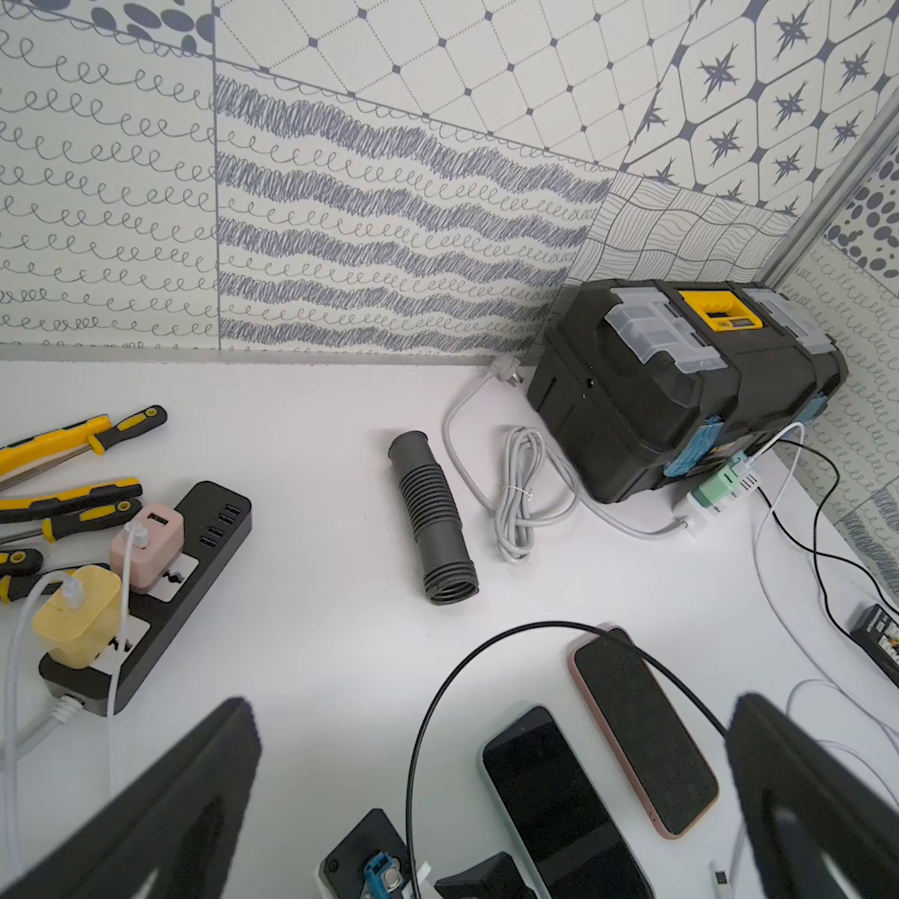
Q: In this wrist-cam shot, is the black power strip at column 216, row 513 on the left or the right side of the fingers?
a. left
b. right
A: a
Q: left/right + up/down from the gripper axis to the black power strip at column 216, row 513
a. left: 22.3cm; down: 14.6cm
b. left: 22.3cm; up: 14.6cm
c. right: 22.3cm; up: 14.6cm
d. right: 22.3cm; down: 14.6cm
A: a
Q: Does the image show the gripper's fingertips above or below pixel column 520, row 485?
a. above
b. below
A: b
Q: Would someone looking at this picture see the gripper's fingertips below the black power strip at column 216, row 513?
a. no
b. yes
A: b
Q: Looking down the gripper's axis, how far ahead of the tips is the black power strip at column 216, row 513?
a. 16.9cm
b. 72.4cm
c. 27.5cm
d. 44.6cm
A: c
